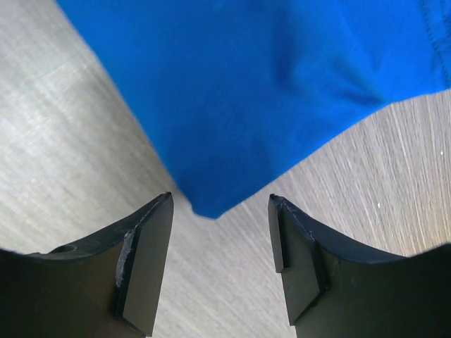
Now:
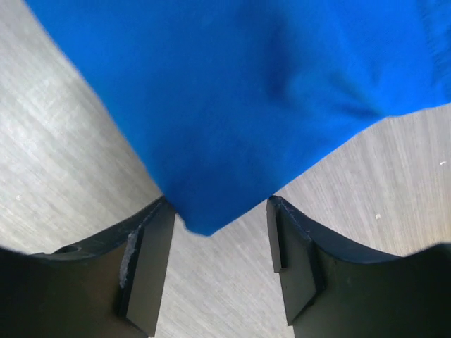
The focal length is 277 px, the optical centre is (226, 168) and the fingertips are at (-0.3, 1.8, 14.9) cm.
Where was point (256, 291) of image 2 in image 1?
[261, 278]
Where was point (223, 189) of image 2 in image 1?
[230, 174]
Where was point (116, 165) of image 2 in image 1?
[128, 150]
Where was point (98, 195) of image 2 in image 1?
[110, 179]
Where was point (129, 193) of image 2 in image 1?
[139, 177]
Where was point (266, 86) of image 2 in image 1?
[272, 73]
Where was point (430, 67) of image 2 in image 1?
[431, 57]
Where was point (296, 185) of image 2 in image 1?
[300, 171]
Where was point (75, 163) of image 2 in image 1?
[88, 146]
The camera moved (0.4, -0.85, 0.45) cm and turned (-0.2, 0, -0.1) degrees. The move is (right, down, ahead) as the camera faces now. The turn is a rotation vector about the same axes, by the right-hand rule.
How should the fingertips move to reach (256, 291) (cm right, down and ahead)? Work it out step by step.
Same point in image 1: (261, 278)
Lens distortion: small
Corrected for the turn = (261, 278) rotated by (0.2, 0, 0.1) degrees = (261, 277)
Shift in y = 277 - 291 = -14 px
Pixels from centre = 277 - 168 = 109 px
Depth = (focal length * move down - pixels from centre * move ahead) / shift = (277 * (-0.85) - 109 * 0.45) / (-14) = (-235.45 - 49.05) / (-14) = -284.5 / (-14) = 20.3 cm
Right of the camera = (x - centre x) * depth / focal length = (256 - 226) * 20.3 / 277 = 2.2 cm
Down from the camera = (y - centre y) * depth / focal length = (291 - 168) * 20.3 / 277 = 9.0 cm
Offset = (right, down, depth) - fingertips = (2.2, 9.0, 20.3) - (-0.3, 1.8, 14.9) = (2.5, 7.2, 5.4) cm
Between the fingers? no
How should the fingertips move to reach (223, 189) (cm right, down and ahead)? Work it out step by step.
Same point in image 1: (230, 174)
Lens distortion: small
Corrected for the turn = (230, 174) rotated by (0.2, 0, 0.1) degrees = (230, 173)
Shift in y = 173 - 189 = -16 px
Pixels from centre = 173 - 168 = 5 px
Depth = (focal length * move down - pixels from centre * move ahead) / shift = (277 * (-0.85) - 5 * 0.45) / (-16) = (-235.45 - 2.25) / (-16) = -237.7 / (-16) = 14.9 cm
Right of the camera = (x - centre x) * depth / focal length = (223 - 226) * 14.9 / 277 = -0.2 cm
Down from the camera = (y - centre y) * depth / focal length = (189 - 168) * 14.9 / 277 = 1.1 cm
Offset = (right, down, depth) - fingertips = (-0.2, 1.1, 14.9) - (-0.3, 1.8, 14.9) = (0.1, -0.7, 0.0) cm
Between the fingers? yes
